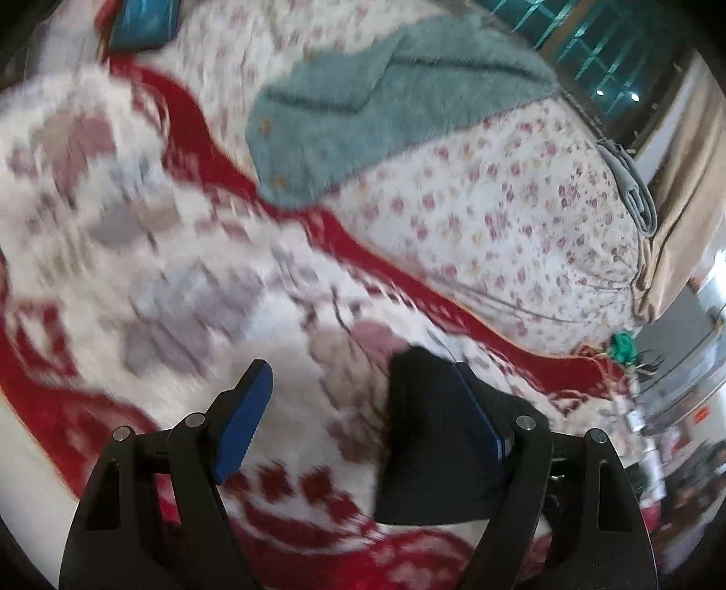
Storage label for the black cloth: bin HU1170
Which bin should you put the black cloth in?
The black cloth should go in bin HU1170.
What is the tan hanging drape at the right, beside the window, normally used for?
Covering the window and blocking light
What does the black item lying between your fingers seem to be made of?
Soft fabric
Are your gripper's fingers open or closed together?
My gripper's fingers are open.
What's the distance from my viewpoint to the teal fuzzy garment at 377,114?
42.9 cm
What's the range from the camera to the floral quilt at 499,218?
51.2 cm
